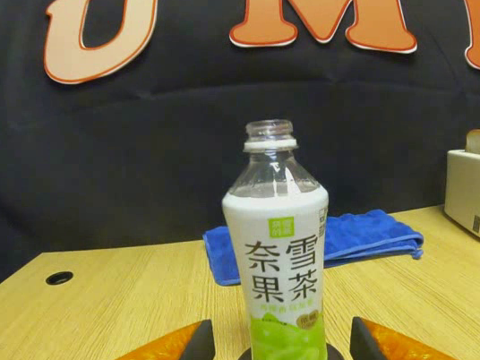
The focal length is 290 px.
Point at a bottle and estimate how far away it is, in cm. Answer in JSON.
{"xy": [277, 198], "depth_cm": 14.2}
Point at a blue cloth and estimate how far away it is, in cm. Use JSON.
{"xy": [364, 236], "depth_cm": 46.5}
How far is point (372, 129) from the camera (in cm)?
53.9
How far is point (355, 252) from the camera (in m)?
0.434
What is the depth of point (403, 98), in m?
0.519
